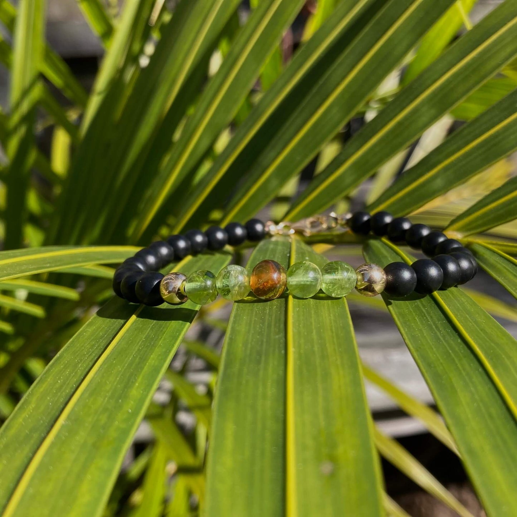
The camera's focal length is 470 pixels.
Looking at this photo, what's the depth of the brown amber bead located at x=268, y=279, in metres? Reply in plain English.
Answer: Relative to the camera, the brown amber bead located at x=268, y=279 sits at a depth of 0.077 m.
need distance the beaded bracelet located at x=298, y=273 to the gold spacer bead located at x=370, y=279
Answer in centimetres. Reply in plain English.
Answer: Between the beaded bracelet located at x=298, y=273 and the gold spacer bead located at x=370, y=279, the distance is 1.3 cm.
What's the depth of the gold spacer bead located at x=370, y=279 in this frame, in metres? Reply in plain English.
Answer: The range from the camera to the gold spacer bead located at x=370, y=279 is 0.081 m.
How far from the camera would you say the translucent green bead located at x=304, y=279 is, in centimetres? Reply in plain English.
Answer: The camera sees the translucent green bead located at x=304, y=279 at a depth of 7.7 cm.
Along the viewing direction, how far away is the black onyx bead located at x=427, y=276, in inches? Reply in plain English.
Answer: The black onyx bead located at x=427, y=276 sits 3.0 in from the camera.
